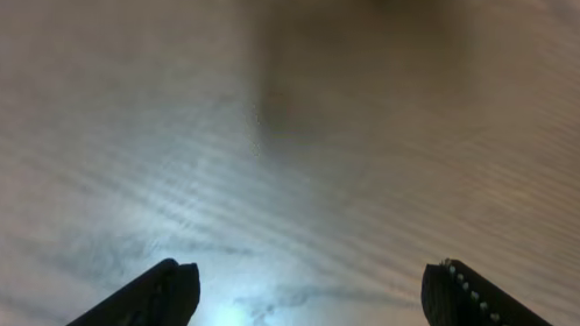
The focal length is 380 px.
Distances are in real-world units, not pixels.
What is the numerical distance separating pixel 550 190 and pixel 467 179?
53 millimetres

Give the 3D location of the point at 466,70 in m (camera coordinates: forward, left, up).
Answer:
(0.198, -0.096, 0.050)

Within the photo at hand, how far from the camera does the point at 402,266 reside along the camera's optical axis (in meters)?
0.218

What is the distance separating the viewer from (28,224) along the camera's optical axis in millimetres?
203

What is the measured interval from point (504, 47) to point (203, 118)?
0.166 m

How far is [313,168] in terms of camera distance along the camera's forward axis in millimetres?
204

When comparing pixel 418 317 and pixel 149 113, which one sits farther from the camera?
pixel 418 317

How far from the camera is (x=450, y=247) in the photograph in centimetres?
21.7

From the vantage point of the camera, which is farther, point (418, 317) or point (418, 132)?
point (418, 317)

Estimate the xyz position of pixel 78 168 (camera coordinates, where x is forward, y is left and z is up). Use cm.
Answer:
(19.9, 10.7, -0.3)

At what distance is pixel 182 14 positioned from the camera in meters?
0.186

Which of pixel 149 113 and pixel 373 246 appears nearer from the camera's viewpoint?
pixel 149 113

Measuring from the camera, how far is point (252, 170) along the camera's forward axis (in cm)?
20.3

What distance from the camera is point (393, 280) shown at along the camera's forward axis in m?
0.220

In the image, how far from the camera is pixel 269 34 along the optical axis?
19.0 centimetres

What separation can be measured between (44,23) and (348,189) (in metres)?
0.172

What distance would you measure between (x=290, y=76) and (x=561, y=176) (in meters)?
0.169

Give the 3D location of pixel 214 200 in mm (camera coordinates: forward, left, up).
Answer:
(205, 40, -20)

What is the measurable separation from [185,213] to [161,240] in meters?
0.020

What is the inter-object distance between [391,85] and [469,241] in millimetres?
104

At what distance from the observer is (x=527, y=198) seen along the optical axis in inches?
8.43
